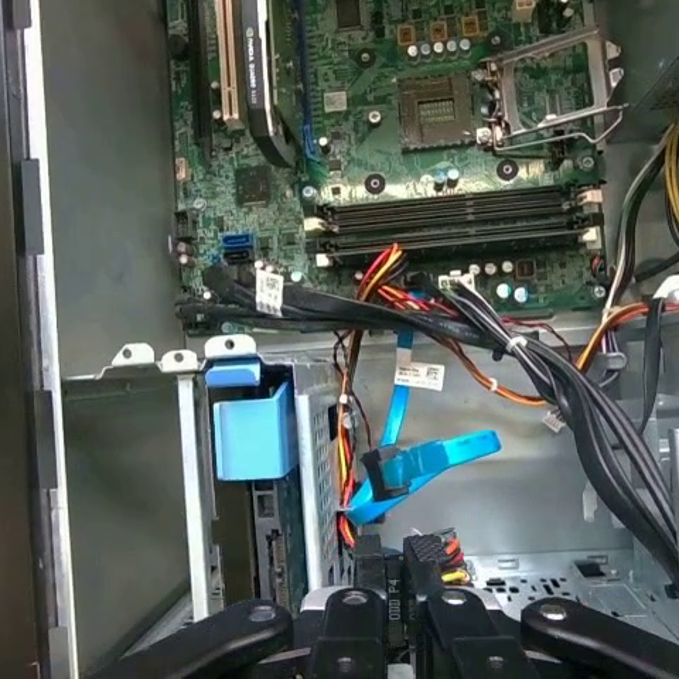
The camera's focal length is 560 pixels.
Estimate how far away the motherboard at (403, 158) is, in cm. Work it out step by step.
True size ≈ 24.3 cm
Edge pixels: (176, 158), (601, 158)
Size in the image = 601 - 176 = 425 px
Depth = focal length * true size / size in the image = 560 * 24.3 / 425 = 32.0 cm
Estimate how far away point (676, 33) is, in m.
0.227
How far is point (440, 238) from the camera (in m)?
0.309
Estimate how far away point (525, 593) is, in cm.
29.4
